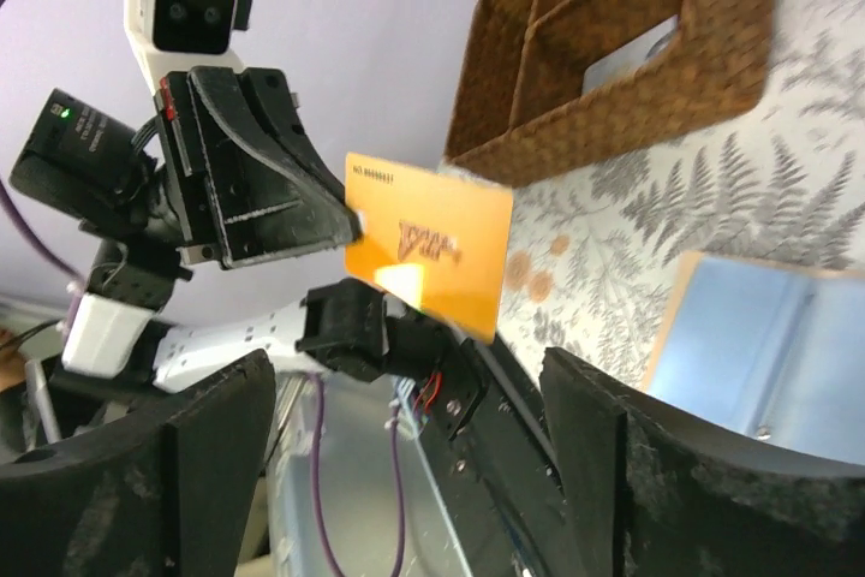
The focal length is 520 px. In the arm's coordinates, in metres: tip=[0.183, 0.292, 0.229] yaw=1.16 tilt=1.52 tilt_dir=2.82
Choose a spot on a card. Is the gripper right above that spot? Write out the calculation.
Card: at (431, 241)
Spot straight below the gripper: (819, 462)
Error right in the picture: about -0.010 m
Error up in the picture: about 0.057 m
Picture right, in the arm's axes = (cos(yaw), sin(yaw)) = (cos(1.16), sin(1.16)) = (0.399, 0.917)
Picture up, in the arm's axes = (-sin(yaw), cos(yaw)) = (-0.917, 0.399)
Move = error right * picture right + error up * picture up = -0.010 * (0.399, 0.917) + 0.057 * (-0.917, 0.399) = (-0.056, 0.014) m
Target = tip + move = (0.183, 0.292) + (-0.056, 0.014) = (0.127, 0.306) m
Length of the move = sqrt((-0.056)^2 + 0.014^2) = 0.058 m
Lined up (within 0.02 m)? 0.058 >= 0.02, so no
